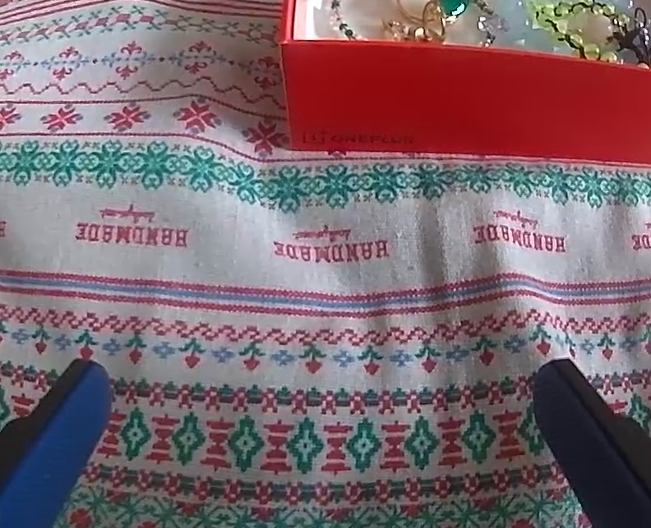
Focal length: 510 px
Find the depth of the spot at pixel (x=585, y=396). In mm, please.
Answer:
90
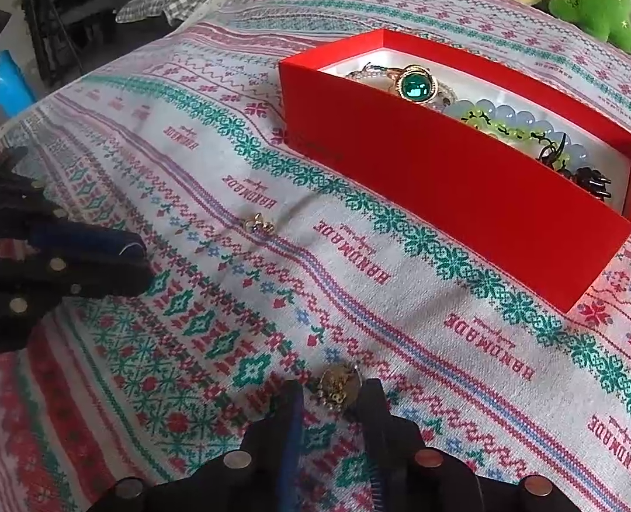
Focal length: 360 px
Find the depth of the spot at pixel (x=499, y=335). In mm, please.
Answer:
122
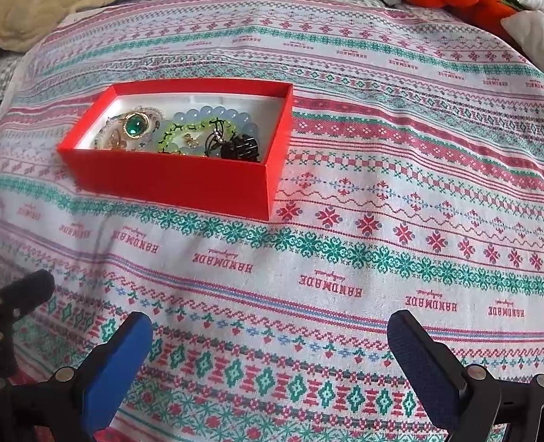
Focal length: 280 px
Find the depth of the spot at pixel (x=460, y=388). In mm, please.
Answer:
54
